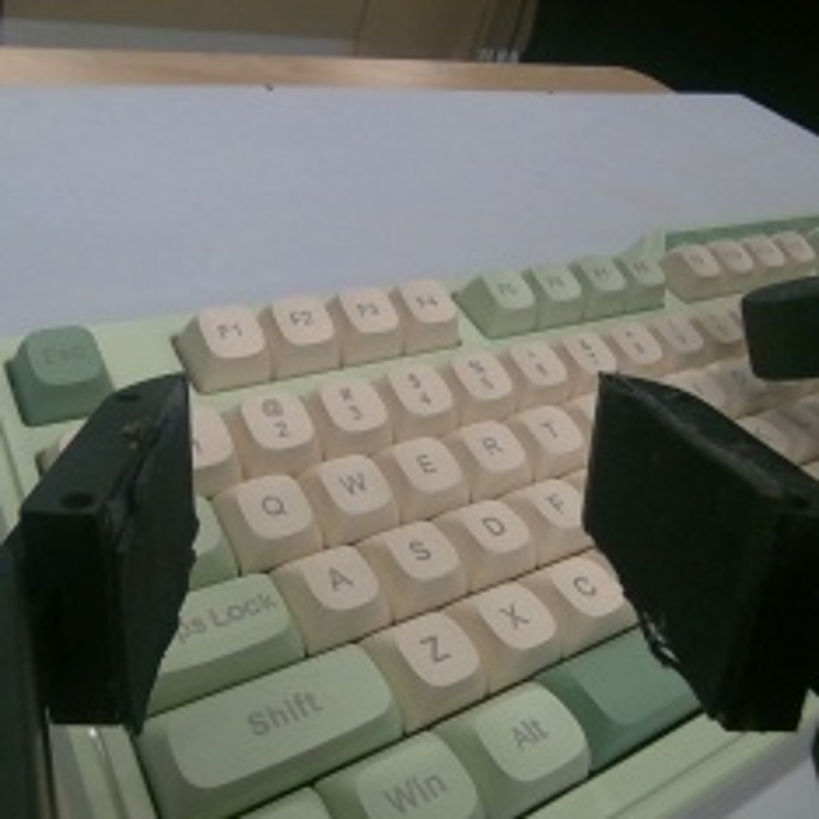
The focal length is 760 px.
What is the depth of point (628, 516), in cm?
9.5
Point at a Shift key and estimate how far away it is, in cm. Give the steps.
Pixel: (236, 747)
Edge pixels: (151, 785), (384, 681)
Size in the image = sqrt((384 - 151)^2 + (785 - 681)^2) = 255 px
Physical size ≈ 4.0 cm
Depth = focal length * physical size / size in the image = 760 * 4.0 / 255 = 11.9 cm
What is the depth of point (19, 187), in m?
0.271
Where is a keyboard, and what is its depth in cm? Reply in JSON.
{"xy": [414, 691], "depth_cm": 12.8}
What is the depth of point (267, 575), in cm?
13.9
